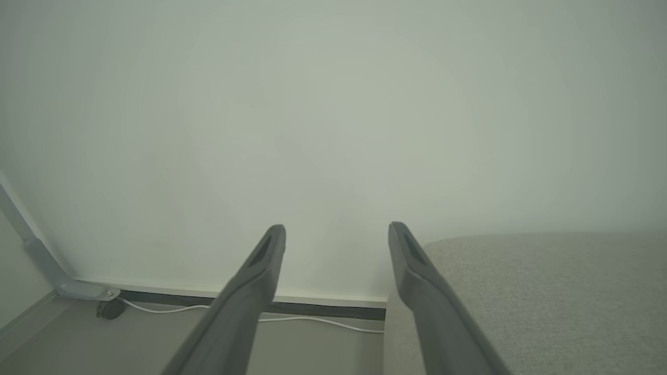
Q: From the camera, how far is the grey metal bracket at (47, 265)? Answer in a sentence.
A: The range from the camera to the grey metal bracket at (47, 265) is 0.702m.
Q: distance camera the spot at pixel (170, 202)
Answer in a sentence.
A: The distance between the camera and the spot at pixel (170, 202) comes out to 0.581m.
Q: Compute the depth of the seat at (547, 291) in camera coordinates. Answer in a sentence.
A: The camera is separated from the seat at (547, 291) by 0.236m.
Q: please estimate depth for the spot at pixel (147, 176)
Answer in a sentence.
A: The estimated depth of the spot at pixel (147, 176) from the camera is 0.555m.
